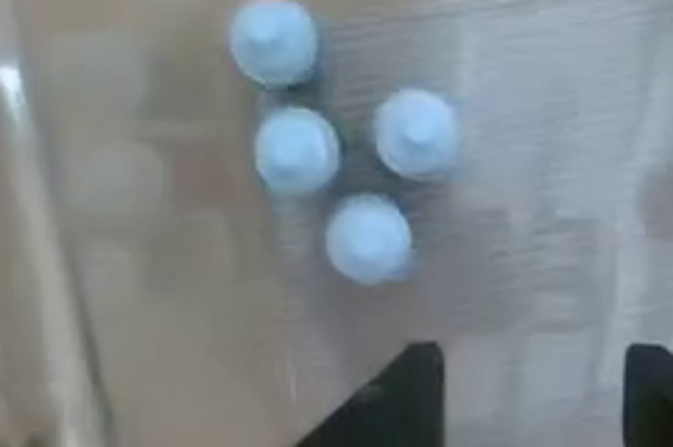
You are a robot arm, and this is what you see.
Prompt: How far away from the viewer does the small white-capped bottle at (297, 138) sit in centimetres?
Response: 17.9 centimeters

Prompt: How far away from the viewer does the white cap at (367, 230) sit in centimetres?
Response: 18.2 centimeters

Prompt: I'd like to know the width of the white cap at (367, 230). In centimetres, please.
Response: 1.8 centimeters

Prompt: Could a parallel gripper set to 4 centimeters close around the small white-capped bottle at (297, 138)? Write 1 for yes and 0 for no.
Response: 1

Prompt: What's the 3D distance the white cap at (367, 230) to the small white-capped bottle at (297, 138) in centimetres?
Response: 2.3 centimeters

